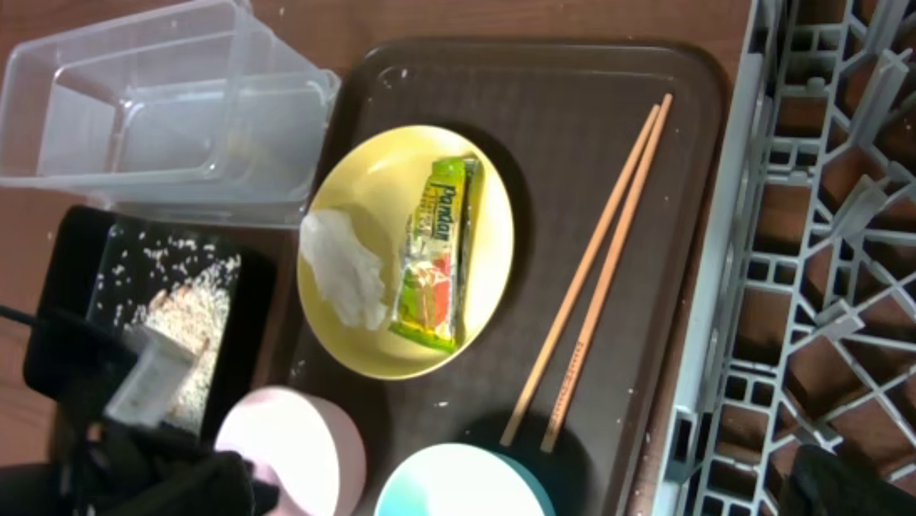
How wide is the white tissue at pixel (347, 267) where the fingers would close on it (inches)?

About 2 inches across.

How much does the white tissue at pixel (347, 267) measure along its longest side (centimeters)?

10 centimeters, roughly.

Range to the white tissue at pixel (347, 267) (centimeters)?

Approximately 40 centimeters.

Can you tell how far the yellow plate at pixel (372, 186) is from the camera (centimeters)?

Somewhere near 43 centimeters.

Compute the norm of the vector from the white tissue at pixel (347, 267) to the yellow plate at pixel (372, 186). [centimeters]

Best guess: 7 centimeters.

